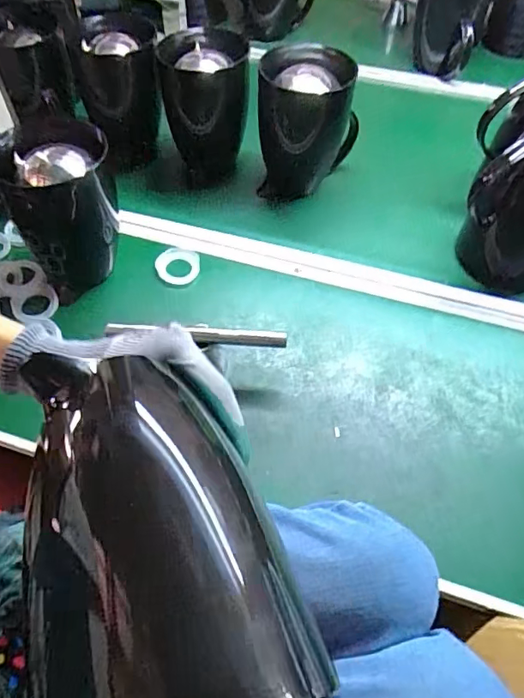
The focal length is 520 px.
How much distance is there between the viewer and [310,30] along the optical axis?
42.32 inches

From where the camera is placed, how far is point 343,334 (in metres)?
0.651

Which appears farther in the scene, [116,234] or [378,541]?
[116,234]

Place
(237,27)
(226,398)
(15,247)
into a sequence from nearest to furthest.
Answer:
1. (226,398)
2. (15,247)
3. (237,27)

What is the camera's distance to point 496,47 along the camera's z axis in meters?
1.102

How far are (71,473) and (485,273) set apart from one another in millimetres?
608

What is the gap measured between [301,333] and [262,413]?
0.388ft

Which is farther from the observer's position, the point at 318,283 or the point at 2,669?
the point at 318,283

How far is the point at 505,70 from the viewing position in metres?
1.153

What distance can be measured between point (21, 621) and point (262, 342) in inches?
13.03

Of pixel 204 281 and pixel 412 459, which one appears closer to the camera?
pixel 412 459

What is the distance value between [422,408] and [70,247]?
467mm

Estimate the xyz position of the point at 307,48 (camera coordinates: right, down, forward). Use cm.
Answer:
(6.3, -41.5, 69.4)

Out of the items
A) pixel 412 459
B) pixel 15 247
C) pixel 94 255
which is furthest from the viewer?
pixel 15 247

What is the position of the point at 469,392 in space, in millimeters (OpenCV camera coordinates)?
(239, 49, 608)

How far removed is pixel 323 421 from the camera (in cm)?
58.4

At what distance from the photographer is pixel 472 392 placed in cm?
60.8

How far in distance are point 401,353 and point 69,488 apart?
0.431 meters

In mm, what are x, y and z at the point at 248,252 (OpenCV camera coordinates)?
(-20, -136, 719)

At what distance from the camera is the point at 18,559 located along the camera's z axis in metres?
0.412

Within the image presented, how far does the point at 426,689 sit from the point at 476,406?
330mm

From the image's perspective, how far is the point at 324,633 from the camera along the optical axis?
37.4 centimetres

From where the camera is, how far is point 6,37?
0.744 m
